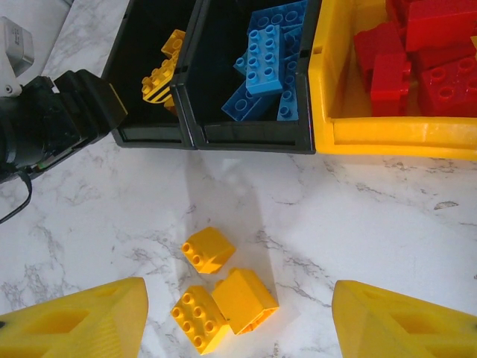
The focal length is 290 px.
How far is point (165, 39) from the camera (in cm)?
39.1
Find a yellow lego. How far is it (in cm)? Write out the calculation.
Position in the image: (242, 297)
Endpoints: (223, 314), (263, 284)
Apparent size = √((263 - 223)² + (314 - 284)²) = 50 px
True size ≈ 4.0 cm
Depth = focal length · true size / apparent size = 290 · 4.0 / 50 = 23.2 cm
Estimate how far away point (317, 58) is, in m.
0.203
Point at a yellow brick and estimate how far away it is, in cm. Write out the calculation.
Position in the image: (207, 250)
Endpoints: (192, 235), (222, 265)
Apparent size = √((222 - 192)² + (265 - 235)²) = 42 px
True size ≈ 3.9 cm
Depth = focal length · true size / apparent size = 290 · 3.9 / 42 = 26.9 cm
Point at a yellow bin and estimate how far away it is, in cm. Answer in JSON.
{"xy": [345, 128], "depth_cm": 21.9}
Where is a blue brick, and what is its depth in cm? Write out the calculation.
Position in the image: (265, 67)
Endpoints: (264, 95), (266, 28)
Apparent size = √((266 - 264)² + (95 - 28)²) = 67 px
True size ≈ 6.3 cm
Depth = focal length · true size / apparent size = 290 · 6.3 / 67 = 27.3 cm
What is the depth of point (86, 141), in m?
0.258
